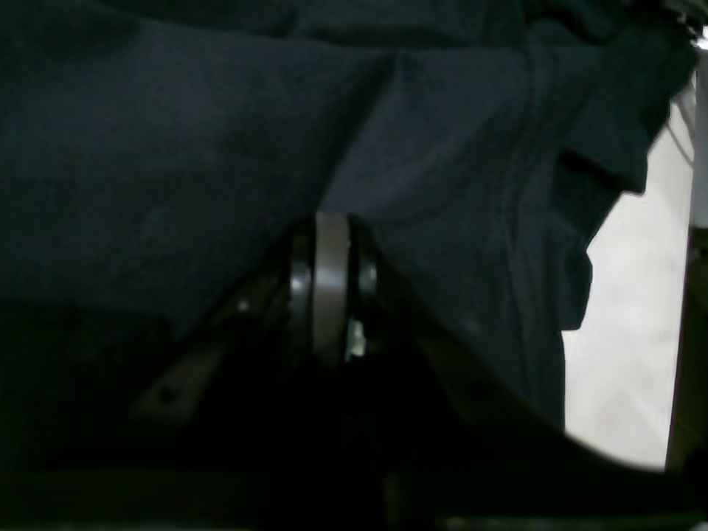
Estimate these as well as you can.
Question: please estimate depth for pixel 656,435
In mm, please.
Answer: 241

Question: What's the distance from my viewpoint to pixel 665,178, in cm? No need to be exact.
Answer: 32

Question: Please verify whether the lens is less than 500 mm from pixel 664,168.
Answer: Yep.

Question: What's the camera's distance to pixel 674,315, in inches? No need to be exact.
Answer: 11

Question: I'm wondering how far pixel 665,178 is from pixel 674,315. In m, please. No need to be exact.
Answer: 0.11

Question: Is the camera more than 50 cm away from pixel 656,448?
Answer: Nope.

